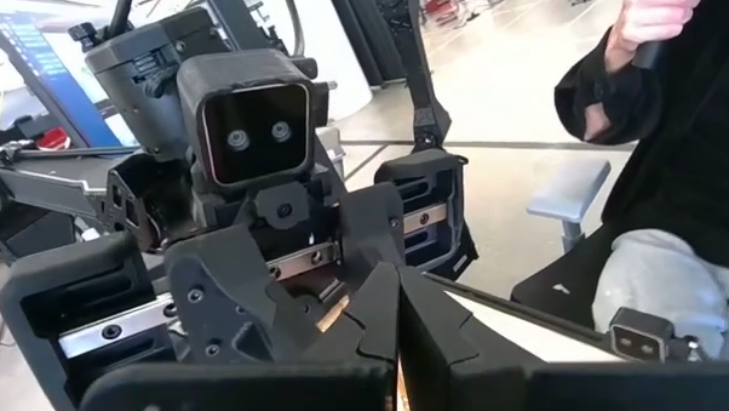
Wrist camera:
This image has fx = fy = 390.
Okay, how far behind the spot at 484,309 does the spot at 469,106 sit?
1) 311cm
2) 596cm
1) 311cm
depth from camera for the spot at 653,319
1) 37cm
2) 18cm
1) 37cm
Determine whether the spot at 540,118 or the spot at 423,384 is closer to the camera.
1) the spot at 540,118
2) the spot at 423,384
2) the spot at 423,384
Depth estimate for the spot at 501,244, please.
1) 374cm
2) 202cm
2) 202cm
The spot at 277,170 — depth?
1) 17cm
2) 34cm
1) 17cm
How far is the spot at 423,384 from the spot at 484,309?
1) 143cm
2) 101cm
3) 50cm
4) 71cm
3) 50cm
